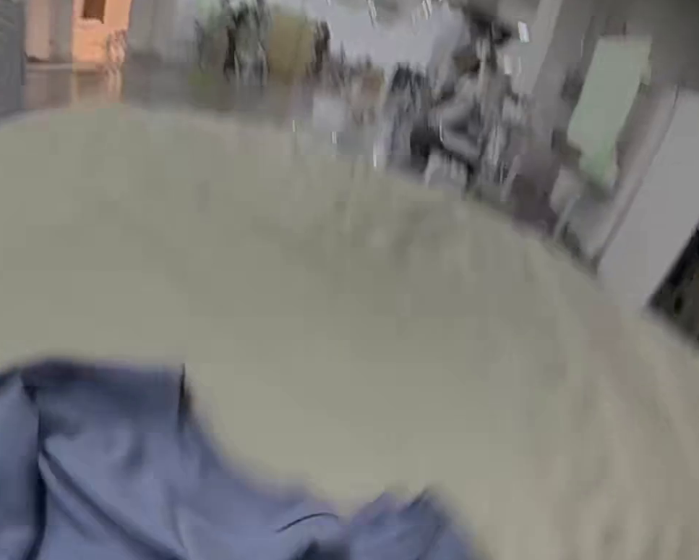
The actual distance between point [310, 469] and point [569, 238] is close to 437.3 cm.
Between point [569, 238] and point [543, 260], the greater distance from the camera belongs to point [569, 238].
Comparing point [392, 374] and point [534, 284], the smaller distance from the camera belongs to point [392, 374].
